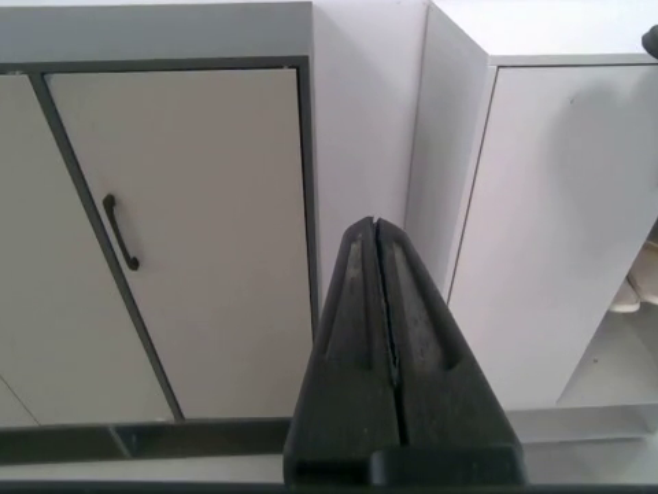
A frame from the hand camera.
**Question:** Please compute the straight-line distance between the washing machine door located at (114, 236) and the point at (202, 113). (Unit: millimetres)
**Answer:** not in the image

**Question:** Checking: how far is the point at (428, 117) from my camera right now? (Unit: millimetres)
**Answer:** 619

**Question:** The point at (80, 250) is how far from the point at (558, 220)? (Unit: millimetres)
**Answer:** 546

